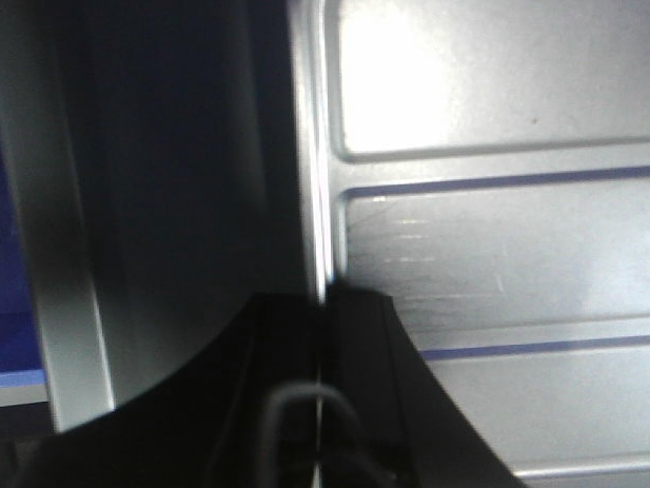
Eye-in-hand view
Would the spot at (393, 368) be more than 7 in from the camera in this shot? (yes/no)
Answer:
no
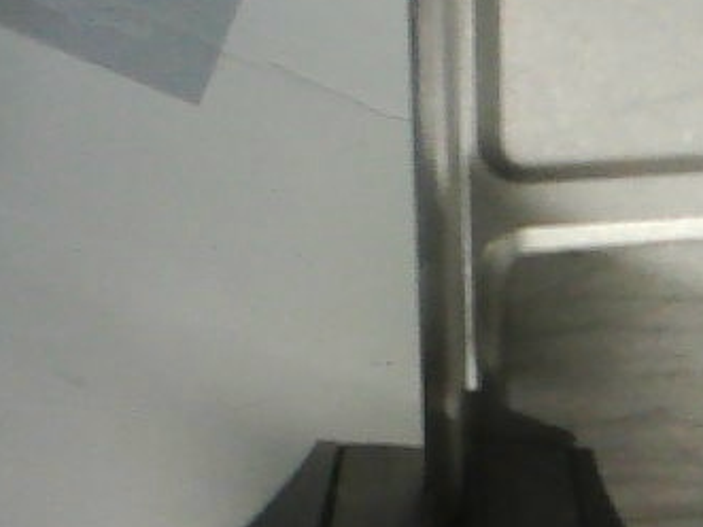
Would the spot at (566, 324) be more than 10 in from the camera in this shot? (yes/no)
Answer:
no
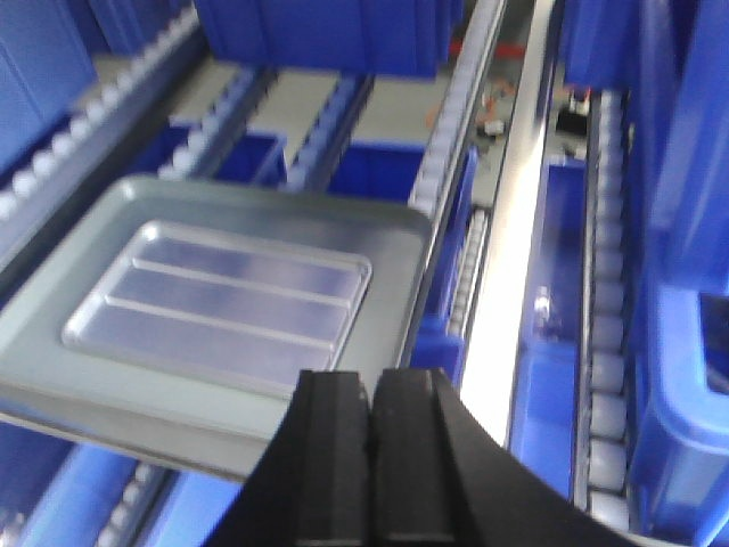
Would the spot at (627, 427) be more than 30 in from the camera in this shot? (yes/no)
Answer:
no
